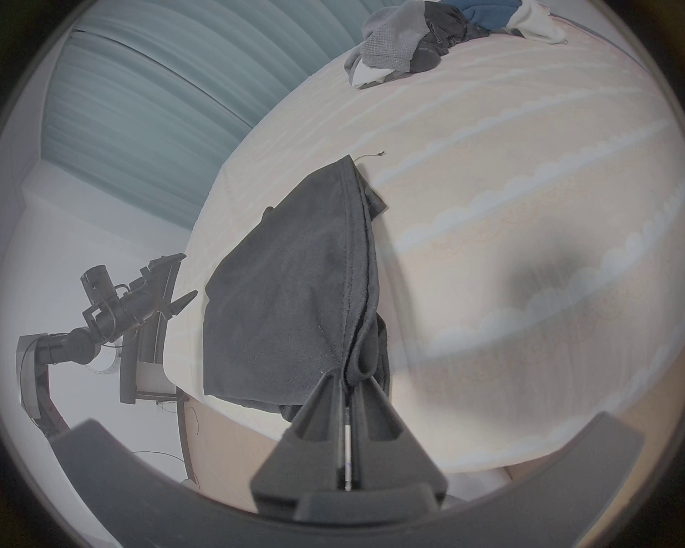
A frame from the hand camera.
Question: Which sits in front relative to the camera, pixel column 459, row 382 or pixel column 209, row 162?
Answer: pixel column 459, row 382

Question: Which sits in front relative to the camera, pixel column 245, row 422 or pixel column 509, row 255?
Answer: pixel column 509, row 255

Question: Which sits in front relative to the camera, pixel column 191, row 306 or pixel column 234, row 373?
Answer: pixel column 234, row 373

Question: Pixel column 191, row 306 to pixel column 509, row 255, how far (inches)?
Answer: 25.1 in

